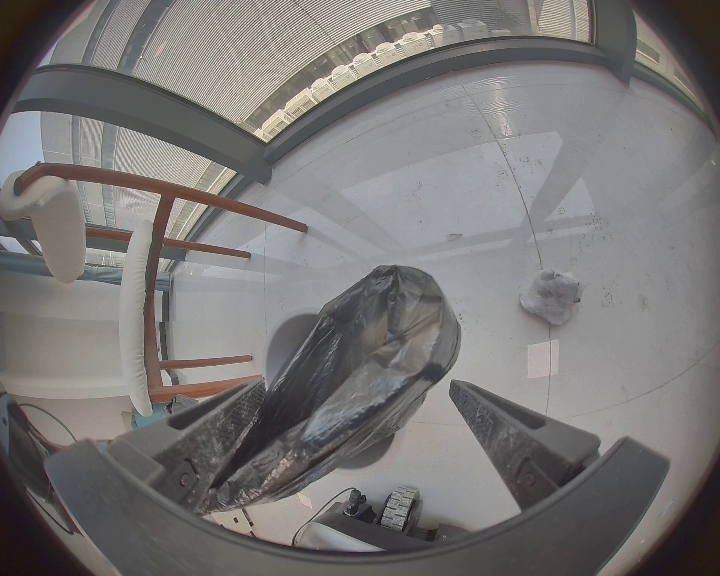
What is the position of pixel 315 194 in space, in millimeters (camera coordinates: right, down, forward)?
(-144, -306, 581)

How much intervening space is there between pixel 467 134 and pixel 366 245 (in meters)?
0.38

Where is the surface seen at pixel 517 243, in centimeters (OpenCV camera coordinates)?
(30.5, -8.9, 30.6)

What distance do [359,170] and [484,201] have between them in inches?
13.52

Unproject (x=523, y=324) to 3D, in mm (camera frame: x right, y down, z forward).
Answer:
(306, 66, 294)

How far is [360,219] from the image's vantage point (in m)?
0.49

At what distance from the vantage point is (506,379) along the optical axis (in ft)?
0.98

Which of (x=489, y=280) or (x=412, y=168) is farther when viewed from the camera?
(x=412, y=168)

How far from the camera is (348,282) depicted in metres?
0.50

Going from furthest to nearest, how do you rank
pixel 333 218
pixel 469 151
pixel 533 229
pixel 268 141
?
pixel 268 141 → pixel 333 218 → pixel 469 151 → pixel 533 229

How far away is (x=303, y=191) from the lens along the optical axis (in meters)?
0.61

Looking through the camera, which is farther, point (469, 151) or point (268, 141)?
point (268, 141)

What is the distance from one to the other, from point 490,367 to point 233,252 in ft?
2.94

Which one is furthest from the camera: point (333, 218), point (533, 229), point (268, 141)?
point (268, 141)

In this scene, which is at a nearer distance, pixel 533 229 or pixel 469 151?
pixel 533 229

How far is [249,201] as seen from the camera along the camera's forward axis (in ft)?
2.64

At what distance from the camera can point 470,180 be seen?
0.35 m

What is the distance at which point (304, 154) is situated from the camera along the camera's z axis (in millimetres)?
631

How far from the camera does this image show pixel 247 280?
0.75 meters

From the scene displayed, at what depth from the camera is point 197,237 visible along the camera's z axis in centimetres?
121.4

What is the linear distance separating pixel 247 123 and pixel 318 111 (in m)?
0.32

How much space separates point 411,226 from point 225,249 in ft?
2.23

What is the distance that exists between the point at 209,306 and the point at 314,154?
1.01 metres
